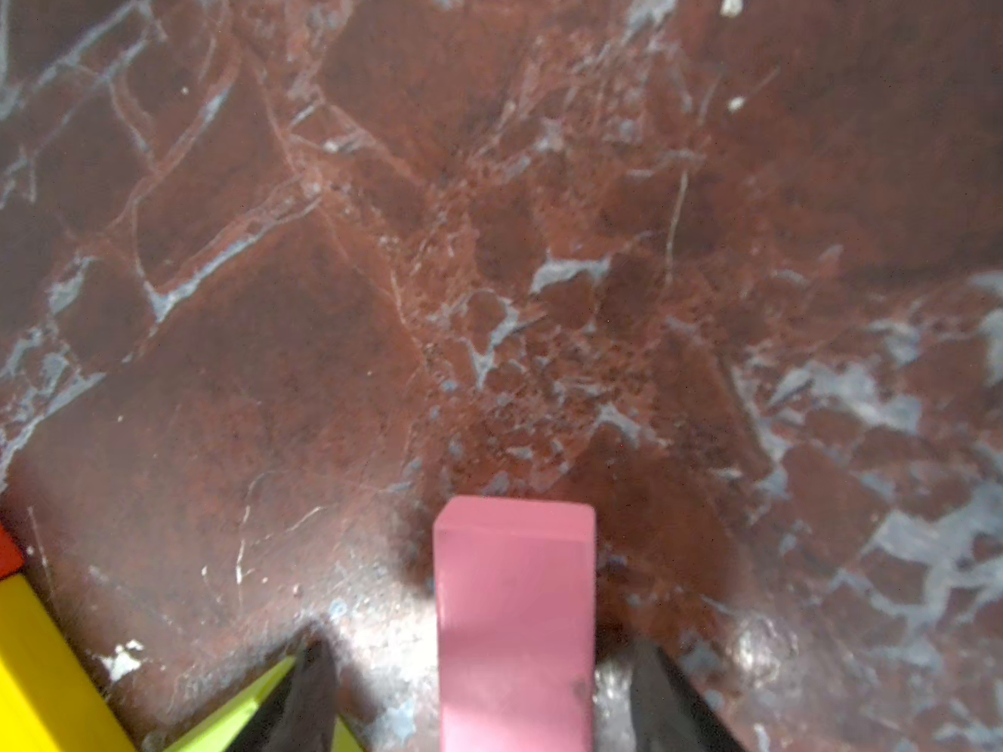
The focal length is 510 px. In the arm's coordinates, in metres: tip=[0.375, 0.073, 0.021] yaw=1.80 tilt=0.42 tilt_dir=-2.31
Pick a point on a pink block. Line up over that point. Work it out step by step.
Pink block: pixel (513, 654)
Where the gripper would land: (483, 662)
Gap right in the picture: about 0.006 m
Gap up in the picture: about 0.003 m
Picture right, in the arm's axes = (cos(yaw), sin(yaw)) = (cos(1.80), sin(1.80)) = (-0.227, 0.974)
Picture up, in the arm's axes = (-sin(yaw), cos(yaw)) = (-0.974, -0.227)
Move = gap right * picture right + gap up * picture up = 0.006 * (-0.227, 0.974) + 0.003 * (-0.974, -0.227) = (-0.004, 0.005) m
Goal = tip + move = (0.375, 0.073) + (-0.004, 0.005) = (0.371, 0.078) m
Length of the move = sqrt((-0.004)^2 + 0.005^2) = 0.006 m
Lined up before the move (within 0.02 m)? 0.006 < 0.02, so yes
